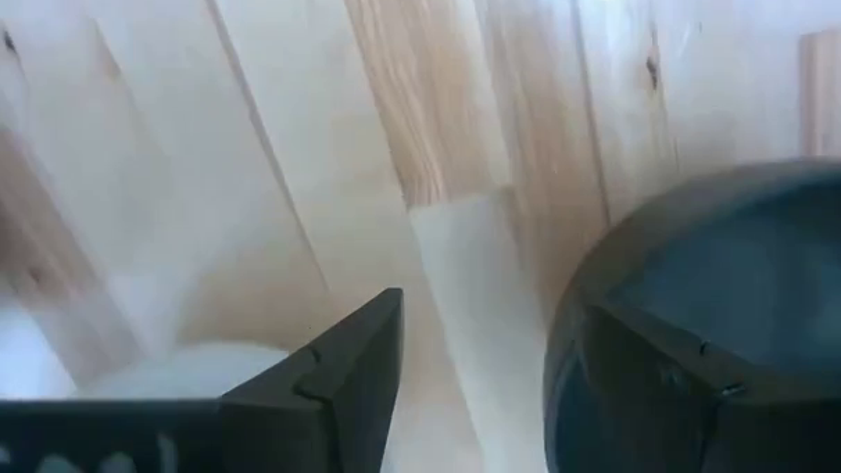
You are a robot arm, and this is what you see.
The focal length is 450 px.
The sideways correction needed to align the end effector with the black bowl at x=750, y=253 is 0.111 metres right.
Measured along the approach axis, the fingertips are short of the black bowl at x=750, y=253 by 0.067 metres.
